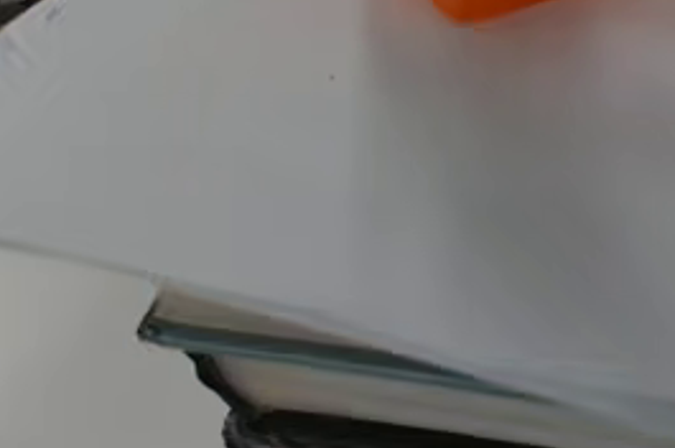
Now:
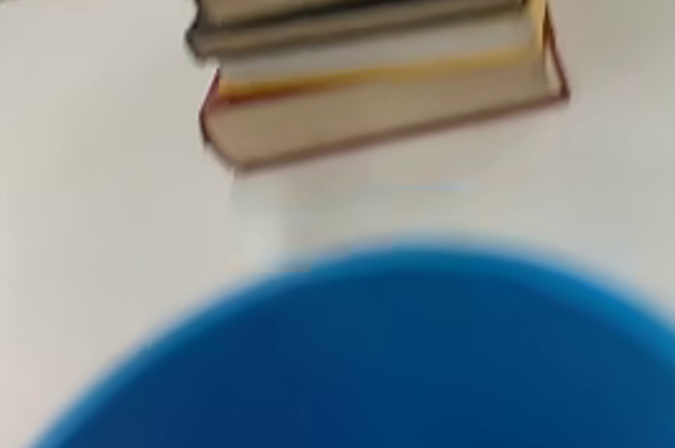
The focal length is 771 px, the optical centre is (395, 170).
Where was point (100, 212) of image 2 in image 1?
out of view
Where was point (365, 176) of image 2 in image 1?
out of view
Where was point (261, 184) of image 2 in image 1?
out of view
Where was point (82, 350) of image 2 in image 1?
out of view
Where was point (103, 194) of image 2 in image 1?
out of view
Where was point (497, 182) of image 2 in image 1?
out of view
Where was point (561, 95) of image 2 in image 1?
out of view
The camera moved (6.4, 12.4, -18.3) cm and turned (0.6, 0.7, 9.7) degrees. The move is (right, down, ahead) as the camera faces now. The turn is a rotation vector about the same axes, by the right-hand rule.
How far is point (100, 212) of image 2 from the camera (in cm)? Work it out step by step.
In image 1: out of view, so can't triangulate
Depth ≈ 41.0 cm
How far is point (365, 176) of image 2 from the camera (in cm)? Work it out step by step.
In image 1: out of view, so can't triangulate
Depth ≈ 37.3 cm
